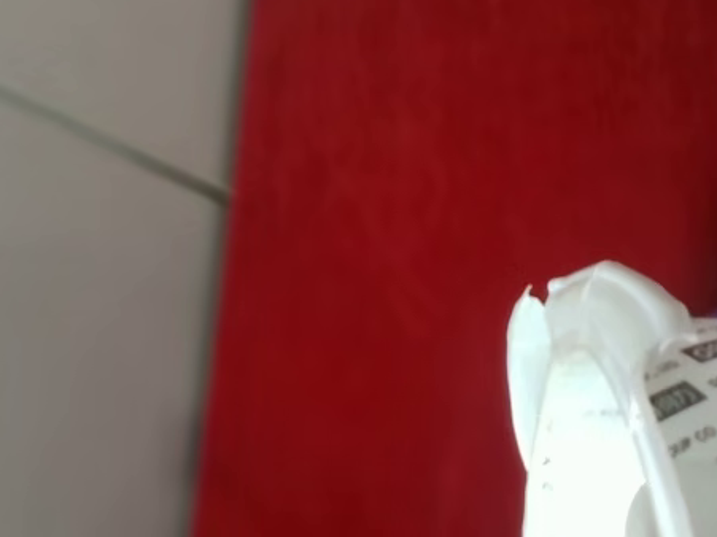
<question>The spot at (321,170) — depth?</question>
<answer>About 32.7cm.</answer>
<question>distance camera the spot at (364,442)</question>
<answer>About 29.3cm.</answer>
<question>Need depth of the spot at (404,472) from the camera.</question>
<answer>About 28.2cm.</answer>
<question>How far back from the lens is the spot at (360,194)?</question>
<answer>About 31.6cm.</answer>
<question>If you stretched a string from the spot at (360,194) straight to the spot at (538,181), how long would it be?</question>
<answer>About 6.3cm.</answer>
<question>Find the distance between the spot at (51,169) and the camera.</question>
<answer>About 31.6cm.</answer>
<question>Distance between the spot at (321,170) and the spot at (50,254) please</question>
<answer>About 9.2cm.</answer>
